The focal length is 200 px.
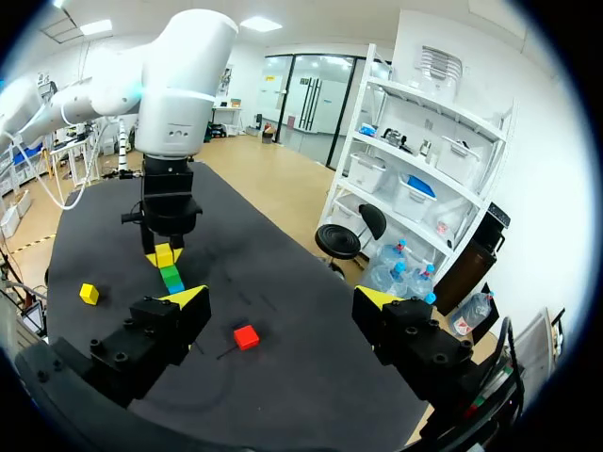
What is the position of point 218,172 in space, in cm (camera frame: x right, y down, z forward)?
(-96.7, -64.2, 255.7)

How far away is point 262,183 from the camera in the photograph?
2.509 metres

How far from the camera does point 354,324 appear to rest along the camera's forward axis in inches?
13.91

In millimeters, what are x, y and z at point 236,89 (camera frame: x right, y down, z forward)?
(-1246, -3060, 3853)

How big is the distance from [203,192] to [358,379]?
694 millimetres

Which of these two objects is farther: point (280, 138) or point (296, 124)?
point (280, 138)

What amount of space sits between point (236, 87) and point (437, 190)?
4.540 m

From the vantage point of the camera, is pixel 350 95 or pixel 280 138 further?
pixel 280 138

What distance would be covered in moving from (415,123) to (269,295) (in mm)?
1732

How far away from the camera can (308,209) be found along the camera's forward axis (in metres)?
2.215

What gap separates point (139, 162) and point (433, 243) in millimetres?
3872

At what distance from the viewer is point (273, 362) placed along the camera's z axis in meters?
0.267

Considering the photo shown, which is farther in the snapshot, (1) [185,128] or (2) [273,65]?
(2) [273,65]

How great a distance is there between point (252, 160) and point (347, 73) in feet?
7.219

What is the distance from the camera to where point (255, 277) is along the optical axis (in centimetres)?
41.4

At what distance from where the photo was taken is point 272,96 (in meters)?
3.936

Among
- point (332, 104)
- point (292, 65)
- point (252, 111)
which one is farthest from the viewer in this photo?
point (252, 111)

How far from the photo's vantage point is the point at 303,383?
0.240 metres

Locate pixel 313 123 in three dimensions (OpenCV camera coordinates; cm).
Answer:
(45.2, -179.0, 339.8)

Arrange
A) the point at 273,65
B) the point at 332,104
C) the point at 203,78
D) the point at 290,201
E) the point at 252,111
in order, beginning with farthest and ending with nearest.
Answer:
the point at 252,111, the point at 273,65, the point at 332,104, the point at 290,201, the point at 203,78

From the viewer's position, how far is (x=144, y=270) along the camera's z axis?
34.2 centimetres

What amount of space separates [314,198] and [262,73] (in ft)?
12.399

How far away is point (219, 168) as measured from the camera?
8.798 ft
